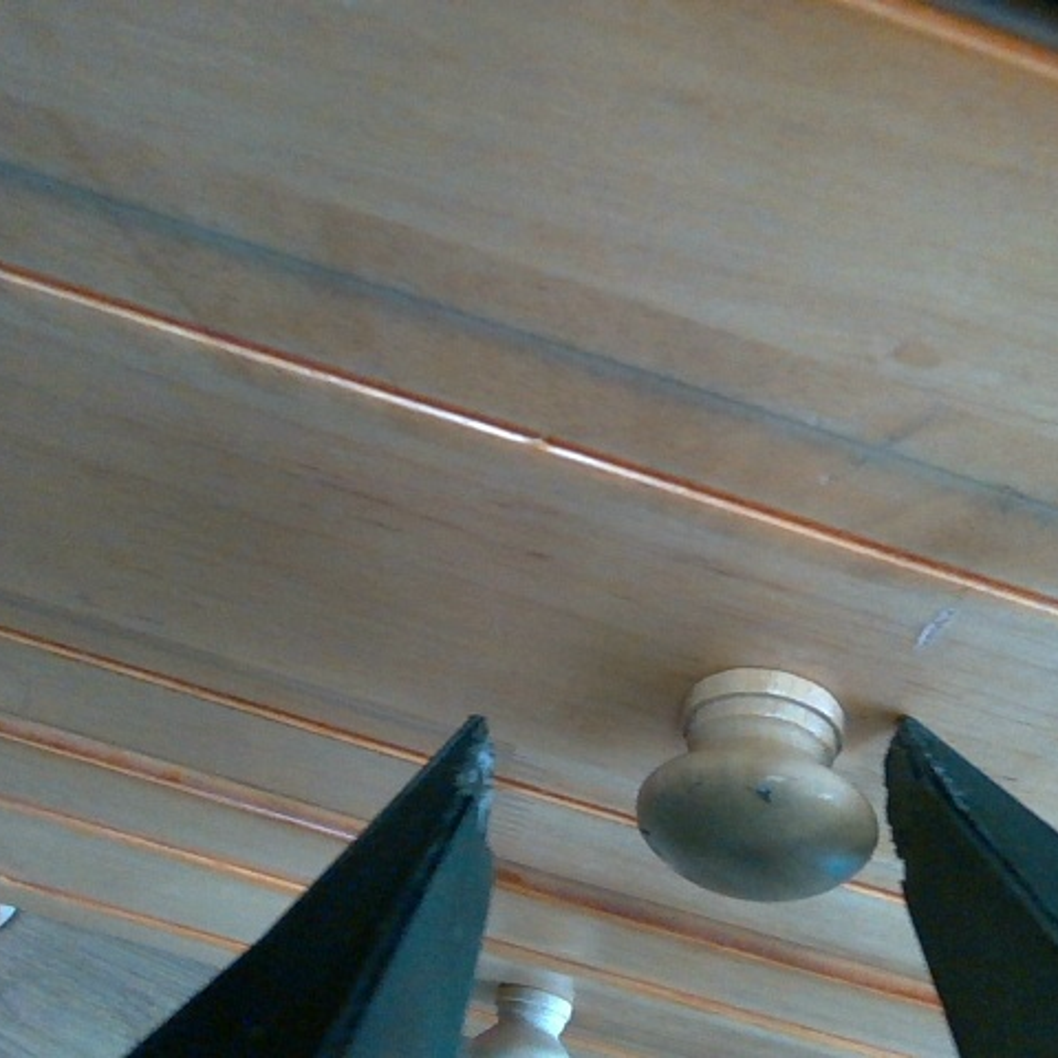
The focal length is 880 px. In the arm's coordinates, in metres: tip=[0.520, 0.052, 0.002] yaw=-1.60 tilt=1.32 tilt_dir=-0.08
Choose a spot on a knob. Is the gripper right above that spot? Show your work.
Knob: at (759, 805)
Spot straight below the gripper: (674, 736)
Error right in the image: about 0.004 m
Error up in the image: about -0.014 m
Image right, in the arm's axes = (cos(yaw), sin(yaw)) = (cos(-1.60), sin(-1.60)) = (-0.029, -1.000)
Image up, in the arm's axes = (-sin(yaw), cos(yaw)) = (1.000, -0.029)
Move = error right * image right + error up * image up = 0.004 * (-0.029, -1.000) + (-0.014) * (1.000, -0.029) = (-0.014, -0.004) m
Target = tip + move = (0.520, 0.052) + (-0.014, -0.004) = (0.506, 0.048) m
Length of the move = sqrt((-0.014)^2 + (-0.004)^2) = 0.015 m
Lined up (within 0.02 m)? 0.015 < 0.02, so yes
